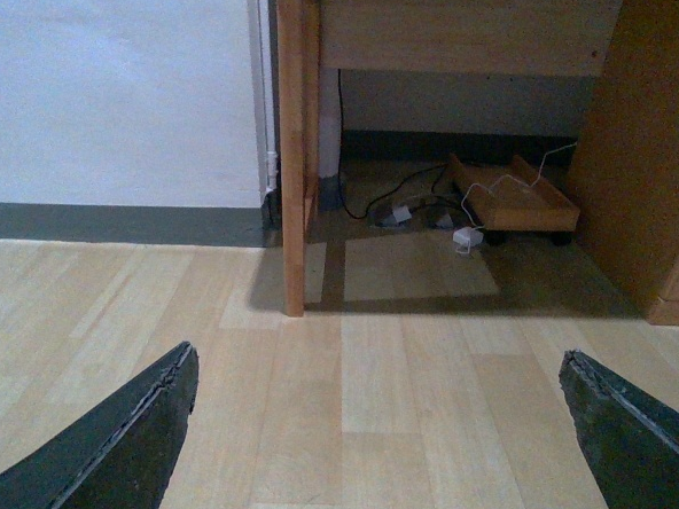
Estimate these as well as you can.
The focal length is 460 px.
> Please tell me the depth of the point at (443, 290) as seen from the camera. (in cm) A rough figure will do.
104 cm
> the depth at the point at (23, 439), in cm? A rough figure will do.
66 cm
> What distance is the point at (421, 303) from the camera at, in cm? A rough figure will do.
100 cm
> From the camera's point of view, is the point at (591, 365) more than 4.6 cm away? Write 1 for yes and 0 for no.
1
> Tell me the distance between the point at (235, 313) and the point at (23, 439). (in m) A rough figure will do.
0.41 m
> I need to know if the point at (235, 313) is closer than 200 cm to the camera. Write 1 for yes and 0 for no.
1
